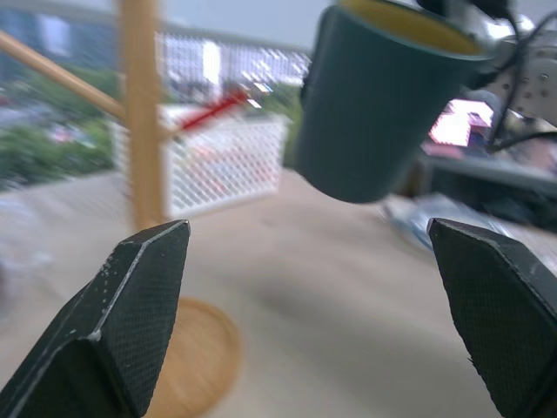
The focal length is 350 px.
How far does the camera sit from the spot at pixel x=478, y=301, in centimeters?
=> The depth is 7.4 cm.
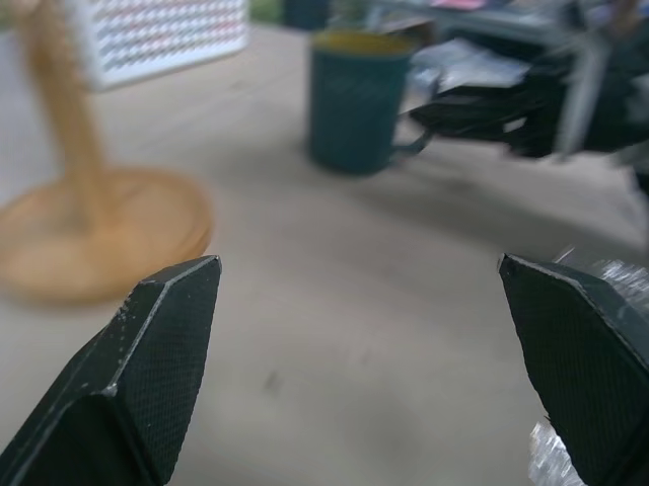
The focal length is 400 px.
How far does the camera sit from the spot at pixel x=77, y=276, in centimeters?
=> The depth is 20.3 cm.
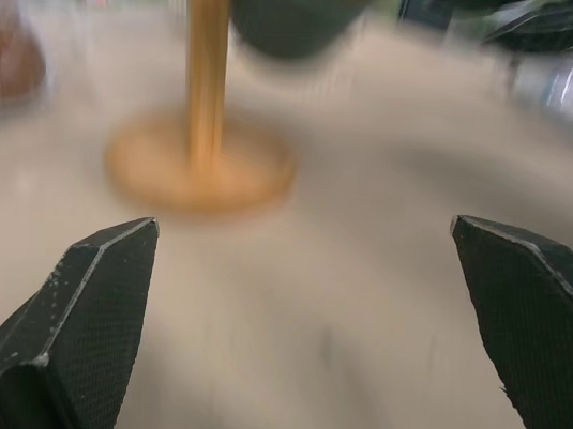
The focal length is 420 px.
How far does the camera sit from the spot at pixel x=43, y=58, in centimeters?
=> The depth is 27.4 cm.
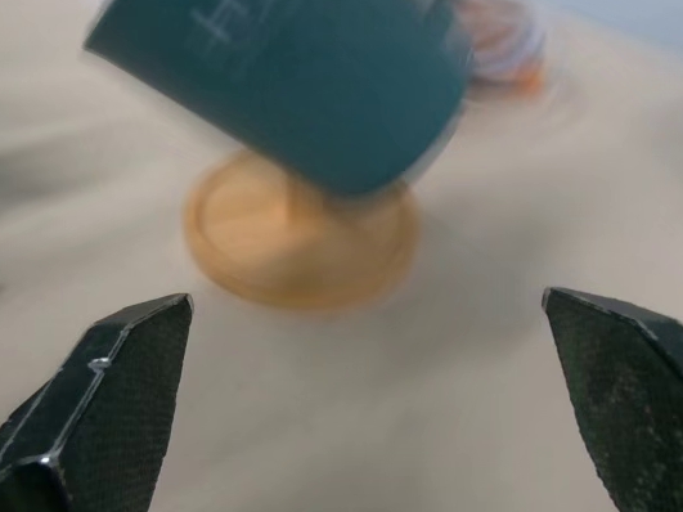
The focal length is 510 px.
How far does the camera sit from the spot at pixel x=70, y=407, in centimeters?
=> The depth is 5.9 cm.
